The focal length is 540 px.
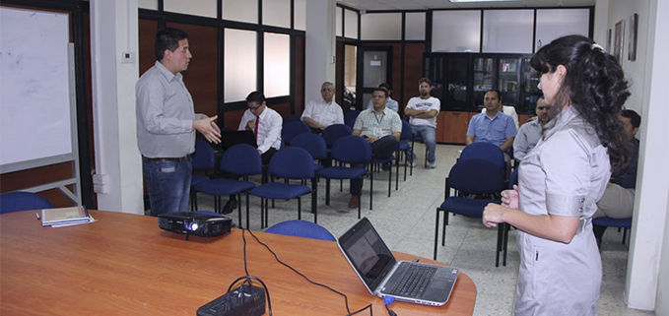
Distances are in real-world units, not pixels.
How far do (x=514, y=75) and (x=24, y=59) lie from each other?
9.54m

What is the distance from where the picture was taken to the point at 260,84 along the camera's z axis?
8.62 meters

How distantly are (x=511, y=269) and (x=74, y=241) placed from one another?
3360mm

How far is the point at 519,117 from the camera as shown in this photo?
11383 mm

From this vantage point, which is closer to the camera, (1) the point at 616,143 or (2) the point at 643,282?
(1) the point at 616,143

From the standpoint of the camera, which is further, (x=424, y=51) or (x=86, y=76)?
(x=424, y=51)

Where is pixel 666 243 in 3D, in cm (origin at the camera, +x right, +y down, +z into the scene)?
(218, 56, 355)

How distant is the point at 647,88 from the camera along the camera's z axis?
3.57 m

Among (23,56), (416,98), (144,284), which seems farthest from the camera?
(416,98)

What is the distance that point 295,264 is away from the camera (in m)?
2.32

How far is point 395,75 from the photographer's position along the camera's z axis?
41.2 feet

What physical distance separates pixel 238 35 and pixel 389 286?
6557 mm

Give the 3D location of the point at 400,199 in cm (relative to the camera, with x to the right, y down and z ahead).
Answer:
(84, 52, 687)

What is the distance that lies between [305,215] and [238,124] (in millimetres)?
2568

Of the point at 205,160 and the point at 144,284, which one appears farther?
the point at 205,160

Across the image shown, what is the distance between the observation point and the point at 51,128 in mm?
4734

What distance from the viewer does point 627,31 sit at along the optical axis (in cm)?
637

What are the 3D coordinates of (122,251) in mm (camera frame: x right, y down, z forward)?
(-966, 427, 2471)

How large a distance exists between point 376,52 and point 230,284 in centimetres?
1094

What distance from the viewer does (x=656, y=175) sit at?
3.56m

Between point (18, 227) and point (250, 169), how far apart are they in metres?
2.97

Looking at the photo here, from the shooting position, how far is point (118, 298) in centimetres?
198

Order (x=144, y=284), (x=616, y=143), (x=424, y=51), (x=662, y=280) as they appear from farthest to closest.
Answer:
(x=424, y=51), (x=662, y=280), (x=144, y=284), (x=616, y=143)
